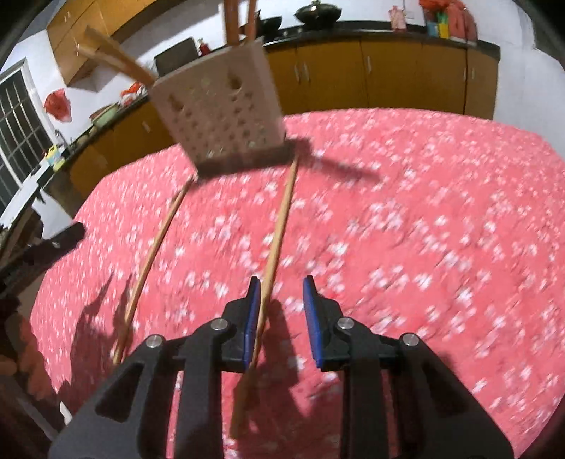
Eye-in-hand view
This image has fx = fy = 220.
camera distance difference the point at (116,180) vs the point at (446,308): 29.1 centimetres
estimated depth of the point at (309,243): 16.4 centimetres
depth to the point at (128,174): 38.3 centimetres
